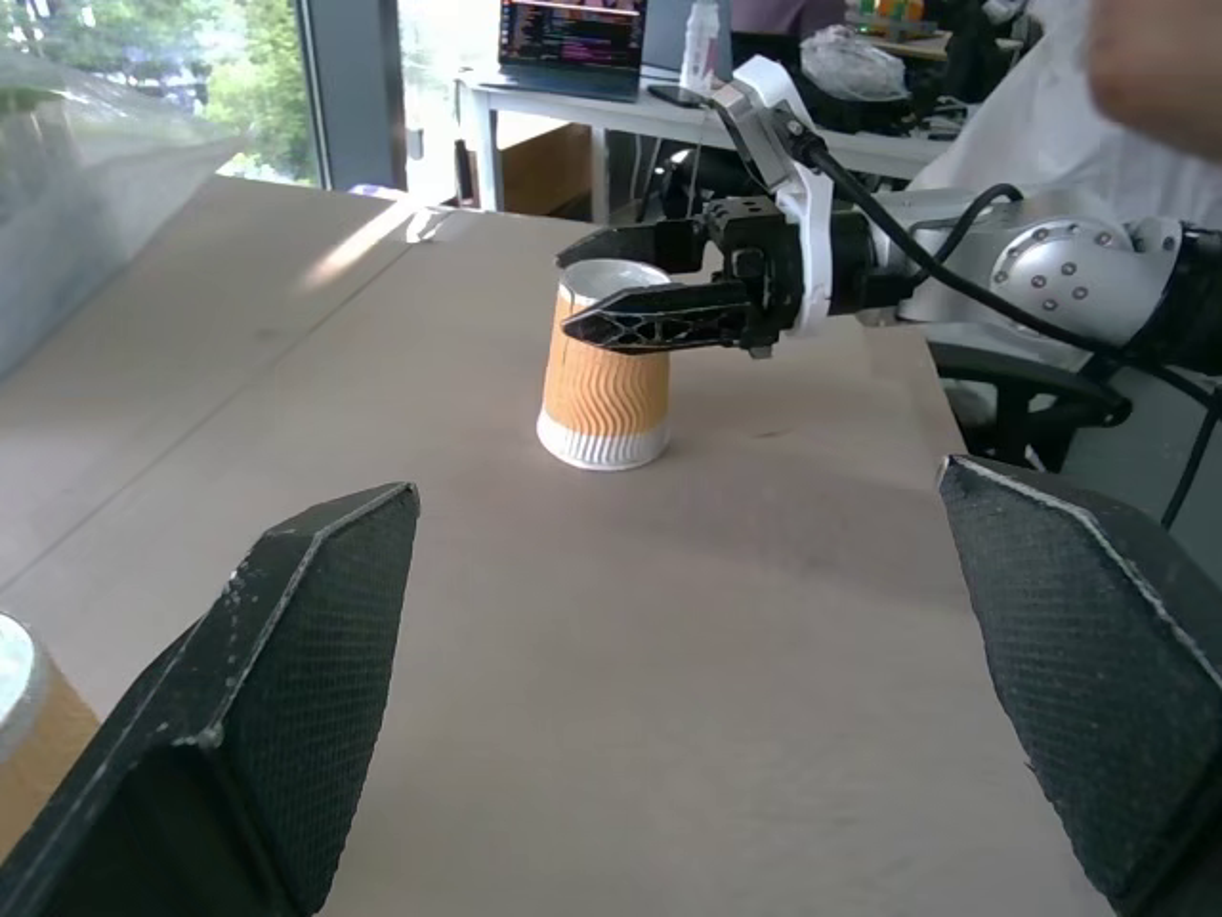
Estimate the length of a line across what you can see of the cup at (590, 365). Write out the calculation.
True size ~ 5.6 cm
Endpoints: (548, 365), (669, 365)
Size in pixels = 669 - 548 = 121 px
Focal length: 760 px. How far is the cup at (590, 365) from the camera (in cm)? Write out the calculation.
Depth = focal length * true size / size in pixels = 760 * 5.6 / 121 = 35.2 cm
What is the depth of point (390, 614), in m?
0.088
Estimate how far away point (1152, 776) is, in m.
0.062
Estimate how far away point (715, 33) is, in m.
1.419
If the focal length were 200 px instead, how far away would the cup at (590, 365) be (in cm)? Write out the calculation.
Depth = focal length * true size / size in pixels = 200 * 5.6 / 121 = 9.3 cm
